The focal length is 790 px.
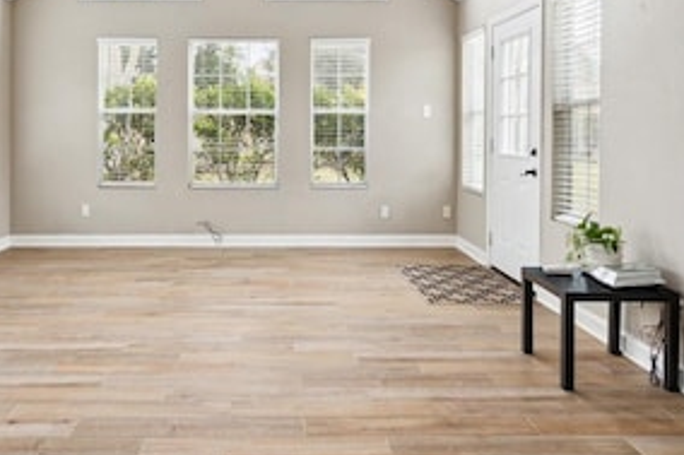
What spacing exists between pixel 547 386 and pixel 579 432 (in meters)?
0.54

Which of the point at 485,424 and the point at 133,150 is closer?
the point at 485,424

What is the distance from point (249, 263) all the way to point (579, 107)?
3164 millimetres

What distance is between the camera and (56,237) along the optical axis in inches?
300

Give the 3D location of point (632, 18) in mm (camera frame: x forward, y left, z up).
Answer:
(3982, -1443, 1056)

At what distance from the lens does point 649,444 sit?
2990 mm

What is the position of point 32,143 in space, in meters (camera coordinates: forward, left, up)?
(7.52, 3.06, 0.84)

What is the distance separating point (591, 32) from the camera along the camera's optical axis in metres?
4.57

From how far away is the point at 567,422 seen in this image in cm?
319

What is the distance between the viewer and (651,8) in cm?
379

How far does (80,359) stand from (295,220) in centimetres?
410

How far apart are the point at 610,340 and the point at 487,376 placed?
81cm

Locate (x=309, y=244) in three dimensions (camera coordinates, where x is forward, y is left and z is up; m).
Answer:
(7.83, 0.34, -0.15)

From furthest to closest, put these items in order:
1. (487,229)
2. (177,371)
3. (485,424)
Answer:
(487,229) > (177,371) > (485,424)

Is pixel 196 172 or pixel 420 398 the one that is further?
pixel 196 172

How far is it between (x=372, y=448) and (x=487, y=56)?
174 inches

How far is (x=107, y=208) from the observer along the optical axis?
25.1ft

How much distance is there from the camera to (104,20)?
7468 millimetres

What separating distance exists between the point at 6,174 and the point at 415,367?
5194 mm

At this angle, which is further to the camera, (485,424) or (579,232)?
(579,232)

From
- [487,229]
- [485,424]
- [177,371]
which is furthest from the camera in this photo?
[487,229]

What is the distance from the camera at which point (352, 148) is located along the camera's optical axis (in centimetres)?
785

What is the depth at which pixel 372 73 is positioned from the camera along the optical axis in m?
7.75
